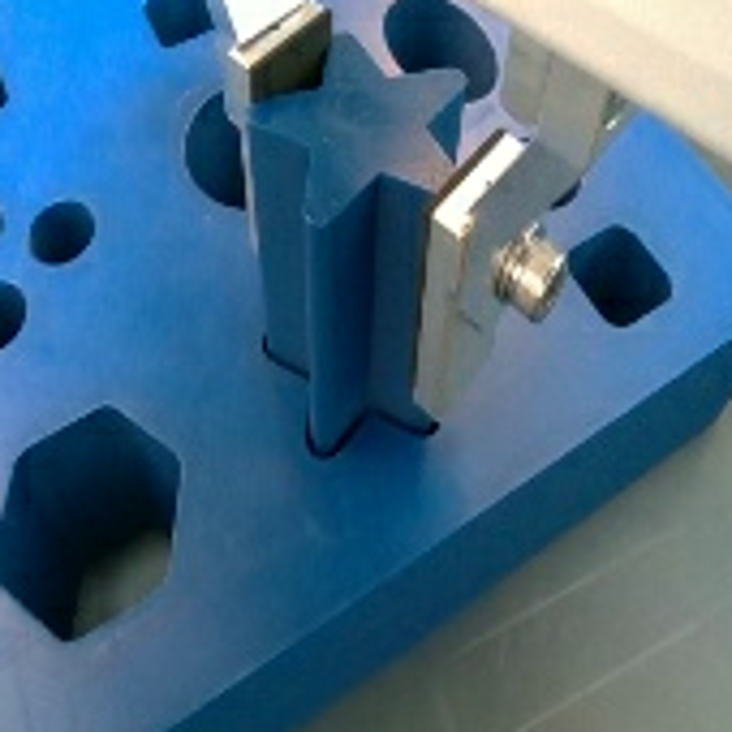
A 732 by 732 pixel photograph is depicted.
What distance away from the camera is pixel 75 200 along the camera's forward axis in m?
0.183

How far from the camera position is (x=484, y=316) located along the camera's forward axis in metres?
0.121

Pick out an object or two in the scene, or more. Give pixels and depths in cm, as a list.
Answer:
- peg [316,316]: 12.2 cm
- block [264,704]: 14.2 cm

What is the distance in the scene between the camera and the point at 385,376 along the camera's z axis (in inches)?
5.56

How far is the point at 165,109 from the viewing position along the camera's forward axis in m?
0.202

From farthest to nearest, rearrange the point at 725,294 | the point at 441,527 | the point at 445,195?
the point at 725,294 > the point at 441,527 > the point at 445,195

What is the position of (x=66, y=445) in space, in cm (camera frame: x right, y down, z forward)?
(-7.0, 1.4, 15.3)

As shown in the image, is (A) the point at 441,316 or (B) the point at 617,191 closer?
(A) the point at 441,316

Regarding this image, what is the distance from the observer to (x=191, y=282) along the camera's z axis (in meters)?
0.170

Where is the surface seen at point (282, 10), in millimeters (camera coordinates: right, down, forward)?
(-16, -52, 134)

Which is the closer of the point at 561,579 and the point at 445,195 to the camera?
the point at 445,195

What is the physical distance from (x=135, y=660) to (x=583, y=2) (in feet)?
0.369

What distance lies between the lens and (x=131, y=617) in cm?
13.0

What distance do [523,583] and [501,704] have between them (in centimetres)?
2.8

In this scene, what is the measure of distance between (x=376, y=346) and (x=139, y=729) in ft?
0.240

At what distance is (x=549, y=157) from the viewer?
110 millimetres

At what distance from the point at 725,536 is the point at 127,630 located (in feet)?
0.564

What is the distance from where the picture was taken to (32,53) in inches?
8.48
